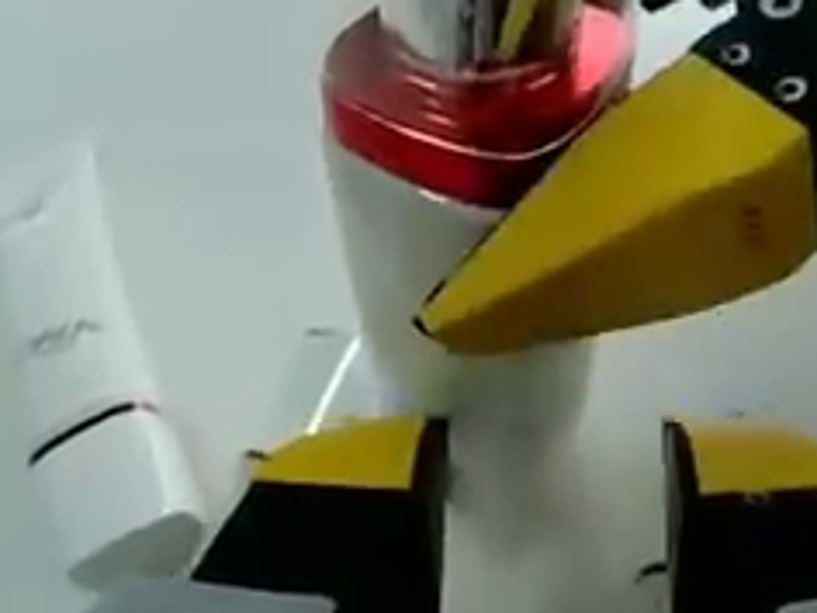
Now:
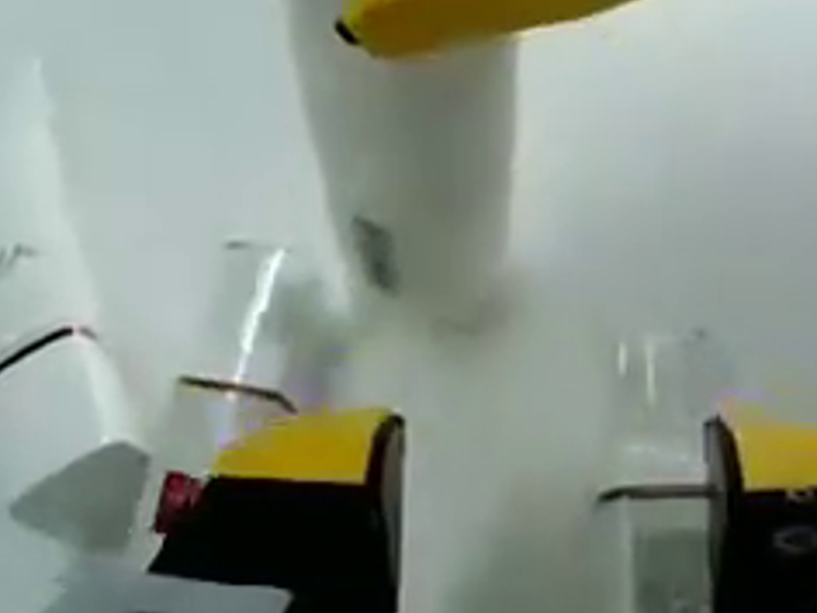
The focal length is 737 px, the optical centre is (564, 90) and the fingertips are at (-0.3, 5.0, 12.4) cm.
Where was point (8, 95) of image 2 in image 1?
[64, 176]
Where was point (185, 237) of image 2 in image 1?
[249, 327]
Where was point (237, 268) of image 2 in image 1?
[313, 354]
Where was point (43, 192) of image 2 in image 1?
[104, 271]
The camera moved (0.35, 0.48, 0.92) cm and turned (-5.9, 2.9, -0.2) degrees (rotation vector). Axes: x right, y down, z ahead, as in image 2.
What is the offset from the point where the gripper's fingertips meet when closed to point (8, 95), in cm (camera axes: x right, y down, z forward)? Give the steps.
Same point in image 1: (64, 176)
Lens distortion: too large to triangulate
Depth by eye ≈ 22.5 cm
Right of the camera ≈ -21.4 cm
Down from the camera ≈ 0.2 cm
From the fingertips = (right, down, depth) - fingertips = (-21.4, 0.2, 22.5) - (-0.3, 5.0, 12.4) = (-21.1, -4.8, 10.1) cm
If I closed now, would that point be between the fingertips? no
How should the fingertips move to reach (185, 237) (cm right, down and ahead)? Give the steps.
Same point in image 1: (249, 327)
Lens distortion: too large to triangulate
Depth by eye ≈ 19.4 cm
Right of the camera ≈ -11.2 cm
Down from the camera ≈ 4.3 cm
From the fingertips = (right, down, depth) - fingertips = (-11.2, 4.3, 19.4) - (-0.3, 5.0, 12.4) = (-10.9, -0.7, 7.0) cm
If I closed now, would that point be between the fingertips? no
